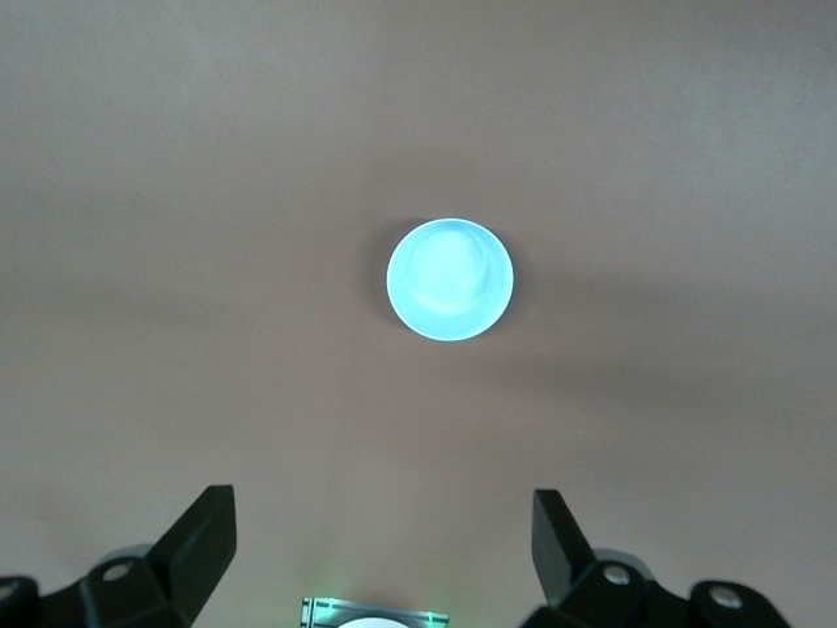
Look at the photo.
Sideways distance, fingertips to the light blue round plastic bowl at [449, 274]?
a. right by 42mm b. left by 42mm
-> a. right by 42mm
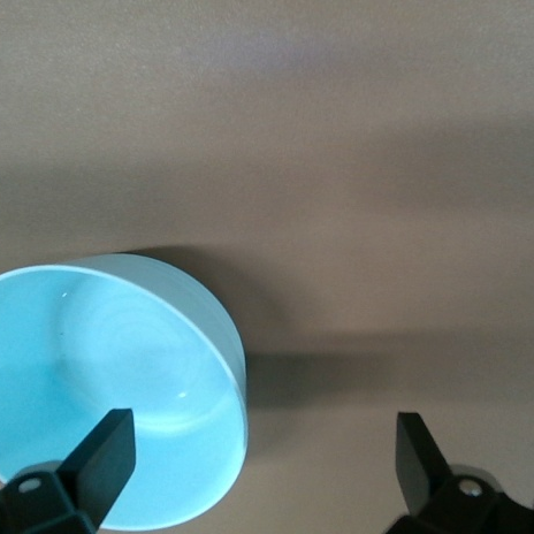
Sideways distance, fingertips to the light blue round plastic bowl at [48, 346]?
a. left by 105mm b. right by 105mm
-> a. left by 105mm
